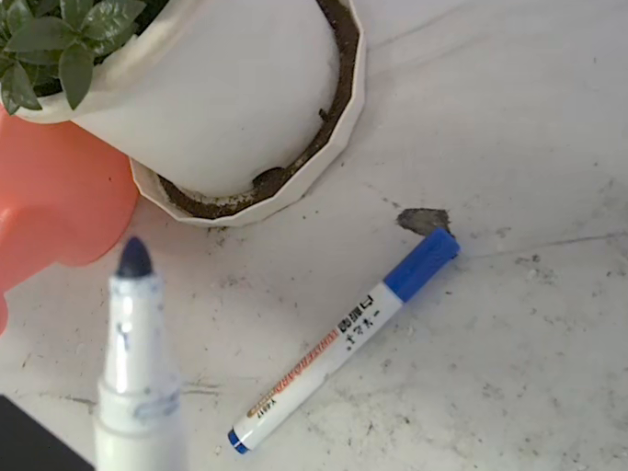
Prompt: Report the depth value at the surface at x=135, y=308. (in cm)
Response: 7.9 centimeters

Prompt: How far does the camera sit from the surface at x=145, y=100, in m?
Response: 0.263 meters

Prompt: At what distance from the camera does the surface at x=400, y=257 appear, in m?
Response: 0.320 meters

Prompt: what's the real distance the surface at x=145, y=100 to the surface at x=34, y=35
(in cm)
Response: 6.9 centimeters

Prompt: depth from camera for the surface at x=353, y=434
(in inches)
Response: 11.9 inches

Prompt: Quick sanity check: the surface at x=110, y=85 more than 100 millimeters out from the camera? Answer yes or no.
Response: Yes

